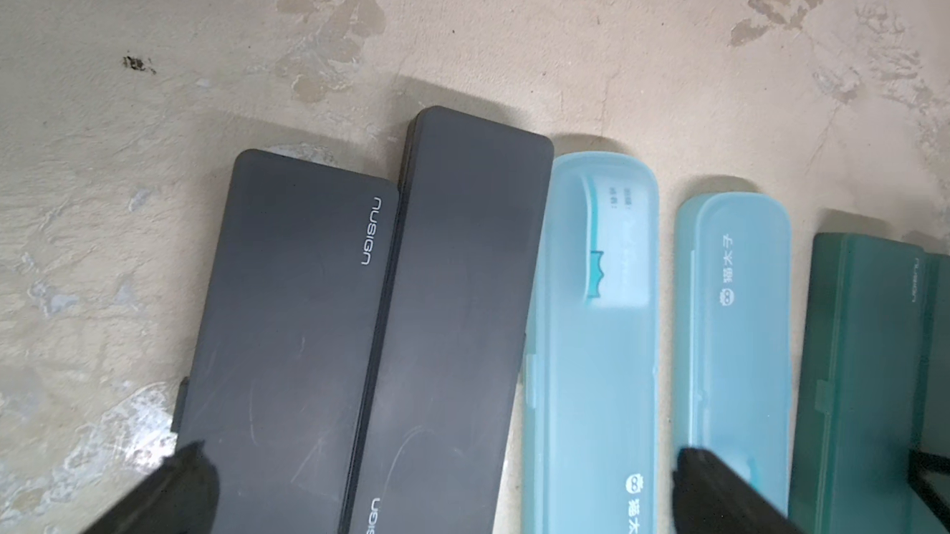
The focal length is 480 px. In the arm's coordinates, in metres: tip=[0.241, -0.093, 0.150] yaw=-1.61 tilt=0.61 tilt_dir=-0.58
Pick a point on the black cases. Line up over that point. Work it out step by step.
Black cases: pixel (290, 341)
Where the gripper would land: (358, 342)
Gap right in the picture ≈ -0.026 m
Gap up in the picture ≈ 0.002 m
Picture right, in the arm's axes = (cos(yaw), sin(yaw)) = (cos(-1.61), sin(-1.61)) = (-0.039, -0.999)
Picture up, in the arm's axes = (-sin(yaw), cos(yaw)) = (0.999, -0.039)
Move = gap right × picture right + gap up × picture up = -0.026 × (-0.039, -0.999) + 0.002 × (0.999, -0.039) = (0.003, 0.026) m
Target = tip + move = (0.241, -0.093) + (0.003, 0.026) = (0.244, -0.067) m
Length of the move = √(0.003² + 0.026²) = 0.026 m
Already lined up (within 0.02 m)? 0.026 ≥ 0.02, so no
